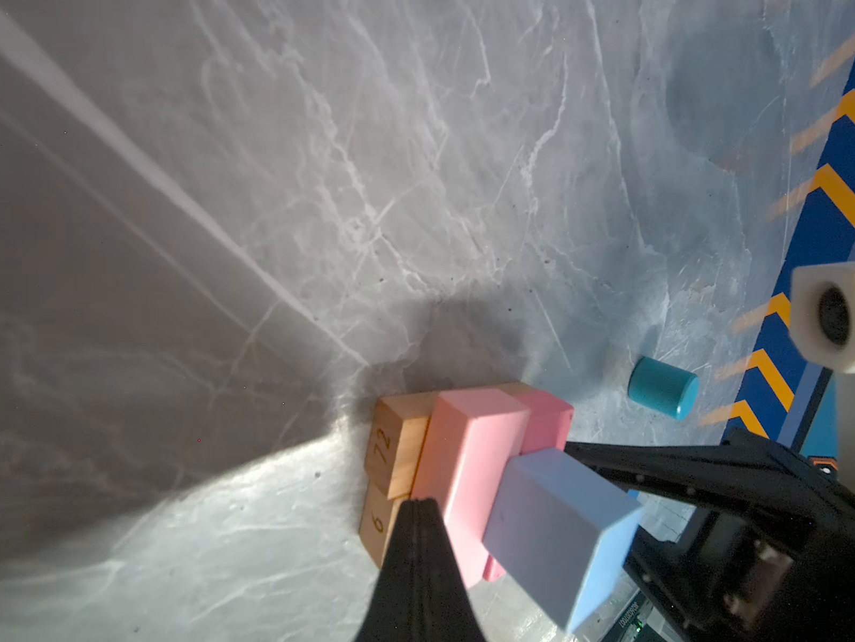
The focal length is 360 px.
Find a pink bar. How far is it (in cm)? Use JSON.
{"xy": [476, 424], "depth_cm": 10.0}
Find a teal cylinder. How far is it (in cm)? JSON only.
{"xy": [662, 386], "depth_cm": 22.7}
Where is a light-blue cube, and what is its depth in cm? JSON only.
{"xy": [562, 527], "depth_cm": 10.2}
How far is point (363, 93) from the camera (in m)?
0.09
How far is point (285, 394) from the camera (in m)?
0.09
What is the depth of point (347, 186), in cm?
8.9
